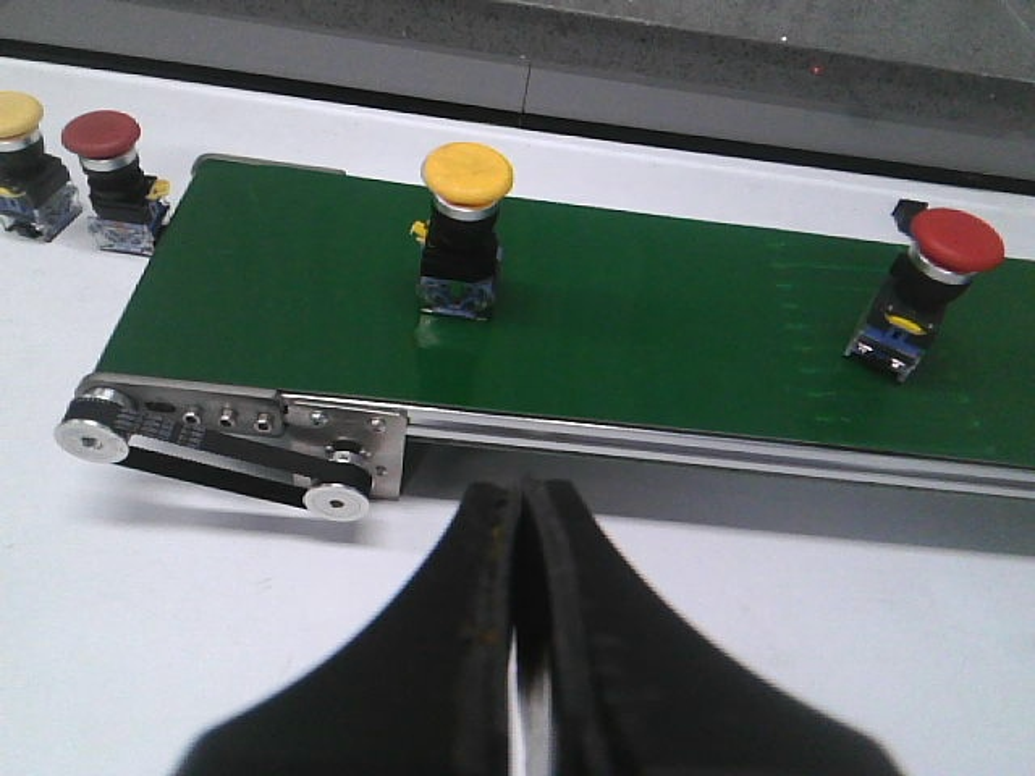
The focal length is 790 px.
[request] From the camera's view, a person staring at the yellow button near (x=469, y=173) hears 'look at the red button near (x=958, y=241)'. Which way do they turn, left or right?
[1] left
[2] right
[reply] [2] right
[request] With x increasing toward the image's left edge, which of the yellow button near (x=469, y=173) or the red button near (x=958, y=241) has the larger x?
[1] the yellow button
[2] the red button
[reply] [1] the yellow button
